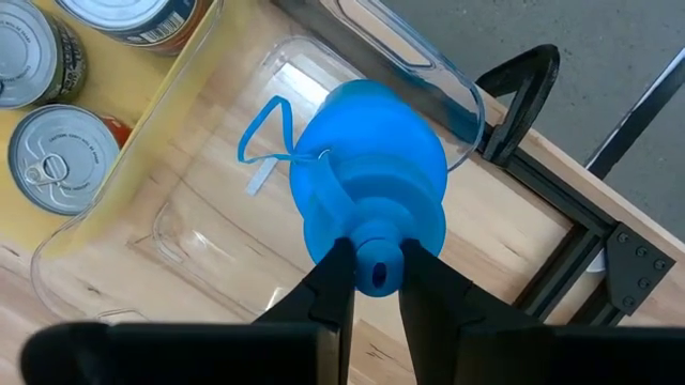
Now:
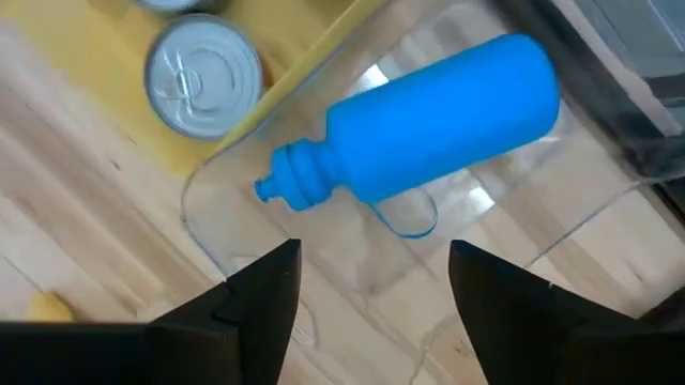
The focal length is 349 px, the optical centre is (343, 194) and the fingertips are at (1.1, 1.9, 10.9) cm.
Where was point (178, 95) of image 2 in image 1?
[47, 179]
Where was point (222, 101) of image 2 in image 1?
[90, 176]
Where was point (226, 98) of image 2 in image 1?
[93, 173]
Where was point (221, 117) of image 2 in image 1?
[92, 190]
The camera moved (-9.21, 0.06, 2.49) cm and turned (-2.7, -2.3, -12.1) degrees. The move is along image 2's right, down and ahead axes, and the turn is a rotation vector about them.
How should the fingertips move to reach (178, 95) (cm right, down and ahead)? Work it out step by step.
Same point in image 1: (47, 179)
Lens distortion: small
Without the rotation = (47, 179) rotated by (2.7, 2.3, 12.1) degrees = (79, 105)
Shift in x = 79 - 178 = -99 px
Pixels from centre = 79 - 343 = -264 px
Depth = (focal length * move right - pixels from centre * move ahead) / shift = (349 * (-9.21) - (-264) * 2.49) / (-99) = (-3214.29 - (-657.36)) / (-99) = -2556.93 / (-99) = 25.8 cm
Right of the camera = (x - centre x) * depth / focal length = (178 - 343) * 25.8 / 349 = -12.2 cm
Down from the camera = (y - centre y) * depth / focal length = (95 - 194) * 25.8 / 349 = -7.3 cm
From the fingertips = (right, down, depth) - fingertips = (-12.2, -7.3, 25.8) - (1.1, 1.9, 10.9) = (-13.3, -9.2, 14.9) cm
If I closed now, would that point be between the fingertips? no
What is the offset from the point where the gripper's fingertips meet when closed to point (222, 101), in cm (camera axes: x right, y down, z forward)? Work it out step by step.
Same point in image 1: (90, 176)
Lens distortion: small
Without the rotation = (90, 176) rotated by (2.7, 2.3, 12.1) degrees = (120, 110)
Shift in x = 120 - 222 = -102 px
Pixels from centre = 120 - 343 = -223 px
Depth = (focal length * move right - pixels from centre * move ahead) / shift = (349 * (-9.21) - (-223) * 2.49) / (-102) = (-3214.29 - (-555.27)) / (-102) = -2659.02 / (-102) = 26.1 cm
Right of the camera = (x - centre x) * depth / focal length = (222 - 343) * 26.1 / 349 = -9.0 cm
Down from the camera = (y - centre y) * depth / focal length = (101 - 194) * 26.1 / 349 = -7.0 cm
From the fingertips = (right, down, depth) - fingertips = (-9.0, -7.0, 26.1) - (1.1, 1.9, 10.9) = (-10.1, -8.9, 15.2) cm
If I closed now, would that point be between the fingertips? no
